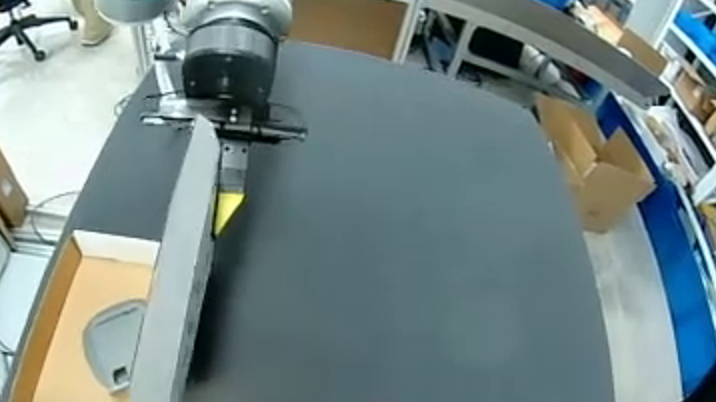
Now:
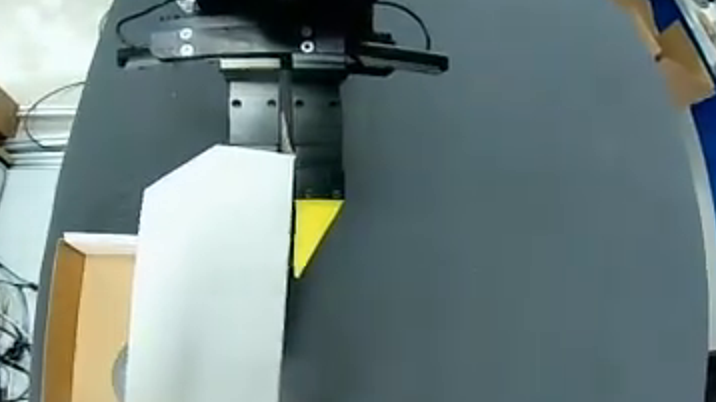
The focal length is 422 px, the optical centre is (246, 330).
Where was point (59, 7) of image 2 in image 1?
[77, 119]
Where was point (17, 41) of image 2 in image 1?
[36, 143]
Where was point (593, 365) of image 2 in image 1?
[469, 363]
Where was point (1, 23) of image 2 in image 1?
[24, 123]
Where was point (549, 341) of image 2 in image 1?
[421, 341]
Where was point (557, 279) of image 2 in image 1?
[427, 297]
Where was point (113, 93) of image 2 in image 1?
[115, 167]
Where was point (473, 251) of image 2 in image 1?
[351, 275]
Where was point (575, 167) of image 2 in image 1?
[448, 223]
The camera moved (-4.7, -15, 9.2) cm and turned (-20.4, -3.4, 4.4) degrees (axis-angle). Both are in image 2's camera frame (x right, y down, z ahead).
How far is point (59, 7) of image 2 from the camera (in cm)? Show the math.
Same point in image 1: (77, 119)
Lens distortion: too large to triangulate
Depth ≈ 113.2 cm
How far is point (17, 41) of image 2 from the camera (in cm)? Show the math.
Same point in image 1: (36, 143)
Lens distortion: too large to triangulate
Depth ≈ 113.0 cm
